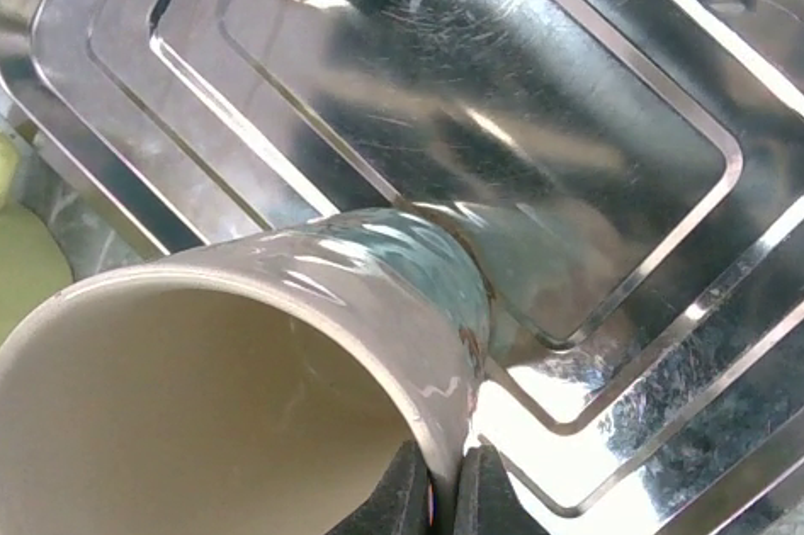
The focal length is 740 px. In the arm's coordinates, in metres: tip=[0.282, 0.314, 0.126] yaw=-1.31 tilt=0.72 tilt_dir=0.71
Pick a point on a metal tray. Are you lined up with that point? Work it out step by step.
Metal tray: pixel (779, 170)
Spot straight below the gripper: (585, 350)
Gap right in the picture ≈ 0.057 m
Gap up in the picture ≈ 0.058 m
Picture right, in the arm's axes = (cos(yaw), sin(yaw)) = (cos(-1.31), sin(-1.31)) = (0.258, -0.966)
Picture up, in the arm's axes = (-sin(yaw), cos(yaw)) = (0.966, 0.258)
Move = gap right × picture right + gap up × picture up = 0.057 × (0.258, -0.966) + 0.058 × (0.966, 0.258) = (0.071, -0.040) m
Target = tip + move = (0.282, 0.314) + (0.071, -0.040) = (0.353, 0.274) m
Length of the move = √(0.071² + (-0.040)²) = 0.081 m
Lined up (within 0.02 m)? 0.081 ≥ 0.02, so no
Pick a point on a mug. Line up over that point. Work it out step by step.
Mug: pixel (213, 388)
Spot straight below the gripper: (585, 350)
Gap right in the picture ≈ -0.070 m
Gap up in the picture ≈ 0.005 m (measured in the arm's xy plane; from this camera angle, the point appears below the landing spot)
Picture right, in the arm's axes = (cos(yaw), sin(yaw)) = (cos(-1.31), sin(-1.31)) = (0.258, -0.966)
Picture up, in the arm's axes = (-sin(yaw), cos(yaw)) = (0.966, 0.258)
Move = gap right × picture right + gap up × picture up = -0.070 × (0.258, -0.966) + 0.005 × (0.966, 0.258) = (-0.013, 0.069) m
Target = tip + move = (0.282, 0.314) + (-0.013, 0.069) = (0.269, 0.383) m
Length of the move = √((-0.013)² + 0.069²) = 0.070 m
Lined up already (within 0.02 m)? 0.070 ≥ 0.02, so no
